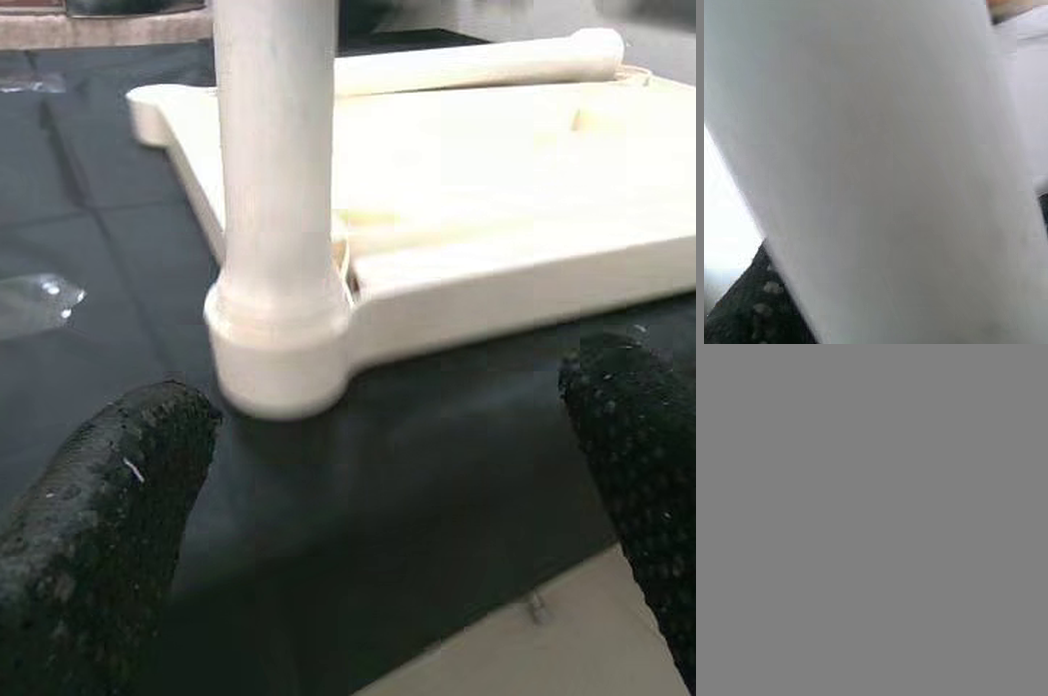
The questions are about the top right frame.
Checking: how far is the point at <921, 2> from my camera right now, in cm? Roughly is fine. 5
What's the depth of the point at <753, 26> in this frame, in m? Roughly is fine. 0.05
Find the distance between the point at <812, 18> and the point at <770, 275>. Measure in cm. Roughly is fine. 4
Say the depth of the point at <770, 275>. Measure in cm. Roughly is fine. 7
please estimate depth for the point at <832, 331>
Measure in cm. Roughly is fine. 6
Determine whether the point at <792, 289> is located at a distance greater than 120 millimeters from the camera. no
